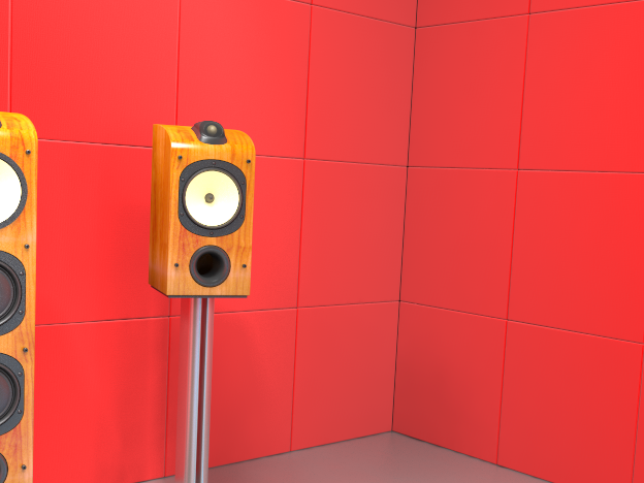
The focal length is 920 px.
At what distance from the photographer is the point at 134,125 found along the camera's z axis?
263 cm

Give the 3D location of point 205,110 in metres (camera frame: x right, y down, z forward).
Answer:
(-0.35, -0.39, 2.79)

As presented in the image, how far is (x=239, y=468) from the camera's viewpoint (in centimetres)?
292

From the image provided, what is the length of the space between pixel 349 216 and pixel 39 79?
3.90 feet

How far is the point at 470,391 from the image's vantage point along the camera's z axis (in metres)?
3.16

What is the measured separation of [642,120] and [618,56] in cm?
21

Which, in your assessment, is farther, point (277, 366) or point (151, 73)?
point (277, 366)

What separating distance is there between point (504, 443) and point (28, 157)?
189cm

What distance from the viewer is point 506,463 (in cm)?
305

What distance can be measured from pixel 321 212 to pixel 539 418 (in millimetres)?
996

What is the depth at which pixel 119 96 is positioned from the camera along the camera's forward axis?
260 centimetres

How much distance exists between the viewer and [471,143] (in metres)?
3.16

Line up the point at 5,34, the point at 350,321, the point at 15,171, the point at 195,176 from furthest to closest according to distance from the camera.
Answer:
the point at 350,321 → the point at 5,34 → the point at 195,176 → the point at 15,171

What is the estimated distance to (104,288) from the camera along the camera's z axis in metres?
2.61

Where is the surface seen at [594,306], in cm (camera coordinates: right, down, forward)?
(84, 20, 280)

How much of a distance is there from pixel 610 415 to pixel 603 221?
591mm

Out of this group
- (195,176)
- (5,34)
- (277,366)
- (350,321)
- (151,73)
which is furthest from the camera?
(350,321)

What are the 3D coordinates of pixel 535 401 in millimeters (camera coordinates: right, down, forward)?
(697, 525, 2960)

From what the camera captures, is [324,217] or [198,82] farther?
[324,217]

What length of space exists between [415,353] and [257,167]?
95 centimetres

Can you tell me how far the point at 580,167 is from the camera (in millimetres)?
2837

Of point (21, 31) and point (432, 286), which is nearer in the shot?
point (21, 31)

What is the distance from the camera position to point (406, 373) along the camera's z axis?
339 cm
